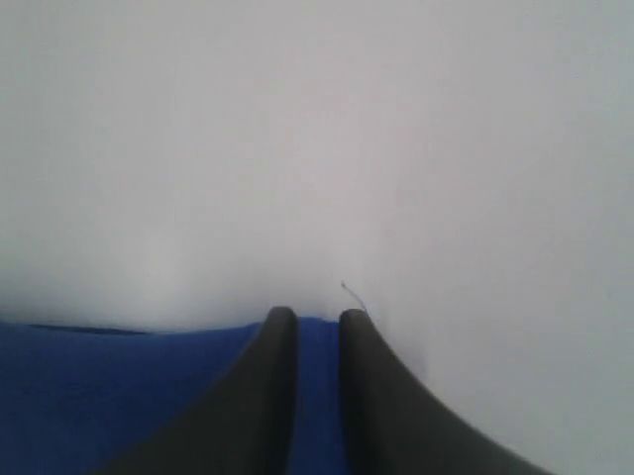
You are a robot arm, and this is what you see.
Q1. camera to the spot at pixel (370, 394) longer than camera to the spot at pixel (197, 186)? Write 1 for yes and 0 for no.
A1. 0

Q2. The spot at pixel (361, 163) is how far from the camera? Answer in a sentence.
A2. The depth is 16.9 centimetres.

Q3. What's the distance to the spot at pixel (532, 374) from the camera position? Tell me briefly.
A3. Approximately 14.5 centimetres.

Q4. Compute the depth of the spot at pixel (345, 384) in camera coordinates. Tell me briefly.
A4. About 10.2 centimetres from the camera.

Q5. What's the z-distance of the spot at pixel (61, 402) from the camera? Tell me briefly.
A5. 16.2 centimetres.

